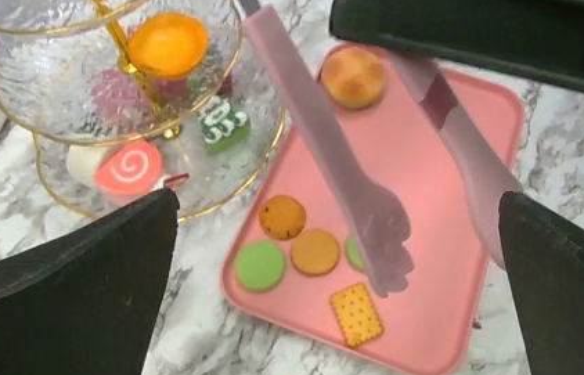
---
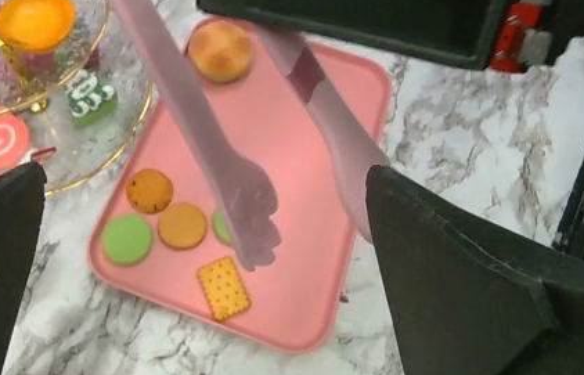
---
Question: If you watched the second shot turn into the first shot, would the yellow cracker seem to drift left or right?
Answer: Right

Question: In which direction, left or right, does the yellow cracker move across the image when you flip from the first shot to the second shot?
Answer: Left

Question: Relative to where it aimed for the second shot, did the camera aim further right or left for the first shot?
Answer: Left

